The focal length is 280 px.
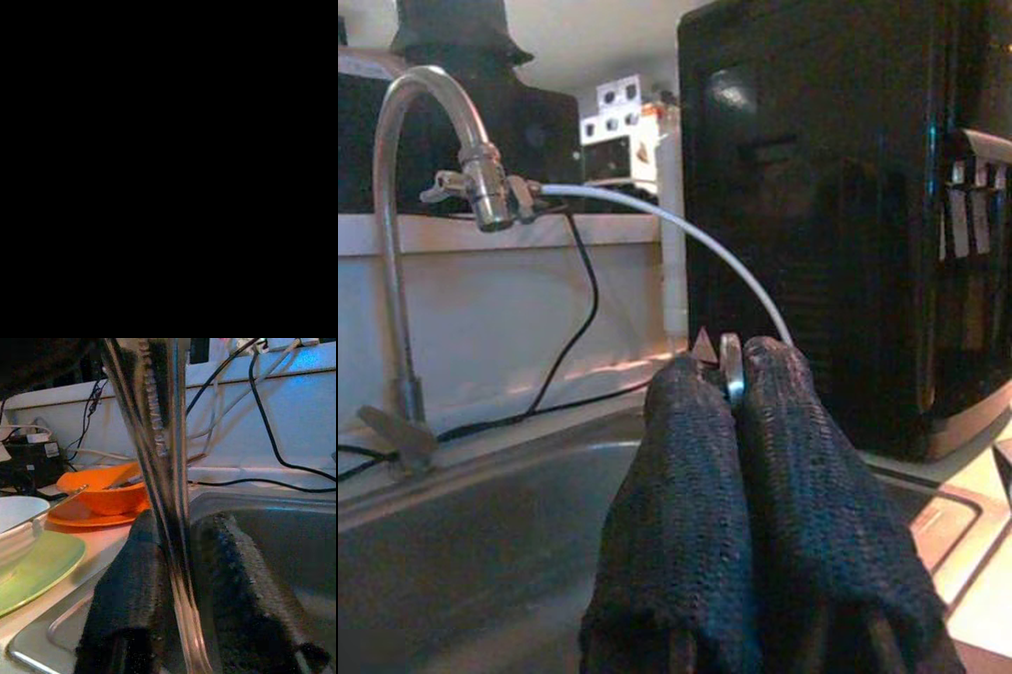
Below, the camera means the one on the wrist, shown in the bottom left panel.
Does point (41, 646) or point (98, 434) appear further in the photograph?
point (98, 434)

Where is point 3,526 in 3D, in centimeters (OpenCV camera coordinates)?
(-18.9, 2.3, 32.0)

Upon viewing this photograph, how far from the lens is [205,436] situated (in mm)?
563

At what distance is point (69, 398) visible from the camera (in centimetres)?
70.0

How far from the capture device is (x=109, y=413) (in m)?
0.66

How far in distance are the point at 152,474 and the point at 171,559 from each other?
0.99 inches

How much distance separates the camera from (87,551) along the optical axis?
35.3 centimetres

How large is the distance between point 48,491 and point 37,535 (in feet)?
1.40

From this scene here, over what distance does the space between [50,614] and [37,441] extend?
1.930 feet

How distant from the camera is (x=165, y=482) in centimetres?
7.5

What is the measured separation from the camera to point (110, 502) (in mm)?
430

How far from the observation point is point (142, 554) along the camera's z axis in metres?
0.07

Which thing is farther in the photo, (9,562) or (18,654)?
(9,562)

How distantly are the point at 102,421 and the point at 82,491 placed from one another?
33.1 cm

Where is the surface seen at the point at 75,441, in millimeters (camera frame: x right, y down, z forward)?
(-251, -175, 749)

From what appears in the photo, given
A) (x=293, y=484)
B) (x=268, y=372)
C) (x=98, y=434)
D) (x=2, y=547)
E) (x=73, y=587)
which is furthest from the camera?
(x=98, y=434)

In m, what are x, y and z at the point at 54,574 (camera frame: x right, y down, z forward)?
(-0.117, 0.070, 0.288)

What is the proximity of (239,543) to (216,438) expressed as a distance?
51.1 cm

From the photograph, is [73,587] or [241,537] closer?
[241,537]

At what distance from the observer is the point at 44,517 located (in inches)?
11.00

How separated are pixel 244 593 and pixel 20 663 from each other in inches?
7.98

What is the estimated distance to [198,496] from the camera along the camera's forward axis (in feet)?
1.71

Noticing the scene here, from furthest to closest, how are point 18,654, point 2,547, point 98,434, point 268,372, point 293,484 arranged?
point 98,434 → point 293,484 → point 268,372 → point 2,547 → point 18,654
